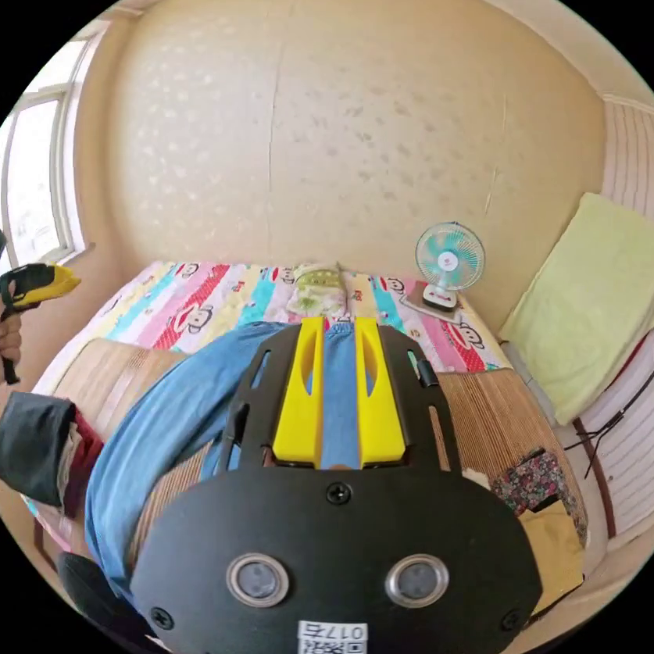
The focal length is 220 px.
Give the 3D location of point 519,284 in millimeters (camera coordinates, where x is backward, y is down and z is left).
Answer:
(-1228, -317, -1437)

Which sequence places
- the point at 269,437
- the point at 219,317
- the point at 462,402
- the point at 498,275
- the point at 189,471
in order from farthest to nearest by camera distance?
1. the point at 498,275
2. the point at 219,317
3. the point at 462,402
4. the point at 189,471
5. the point at 269,437

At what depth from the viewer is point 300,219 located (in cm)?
112.7

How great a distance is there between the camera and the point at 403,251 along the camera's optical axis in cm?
120.1

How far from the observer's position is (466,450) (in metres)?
0.49

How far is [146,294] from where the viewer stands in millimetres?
950

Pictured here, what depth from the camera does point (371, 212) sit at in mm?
1085

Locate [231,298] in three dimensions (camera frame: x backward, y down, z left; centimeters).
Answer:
(-98.5, -13.2, 45.4)

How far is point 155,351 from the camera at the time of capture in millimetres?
673

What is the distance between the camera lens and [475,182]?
895 millimetres

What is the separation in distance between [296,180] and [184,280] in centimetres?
82.3

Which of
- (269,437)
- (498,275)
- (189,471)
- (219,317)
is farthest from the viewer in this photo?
(498,275)

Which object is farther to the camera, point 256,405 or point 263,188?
point 263,188

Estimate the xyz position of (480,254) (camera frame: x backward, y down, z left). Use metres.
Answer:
(-0.841, -0.342, -0.715)

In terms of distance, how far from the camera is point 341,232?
3.820 ft

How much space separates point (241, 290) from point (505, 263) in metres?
1.68

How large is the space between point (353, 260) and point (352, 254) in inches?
1.53

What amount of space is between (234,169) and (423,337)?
4.229 ft

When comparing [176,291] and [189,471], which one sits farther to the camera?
[176,291]

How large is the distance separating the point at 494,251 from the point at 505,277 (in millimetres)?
246

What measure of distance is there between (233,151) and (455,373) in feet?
4.90

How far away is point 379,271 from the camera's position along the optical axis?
1.29 meters

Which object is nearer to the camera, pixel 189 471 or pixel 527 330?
pixel 189 471
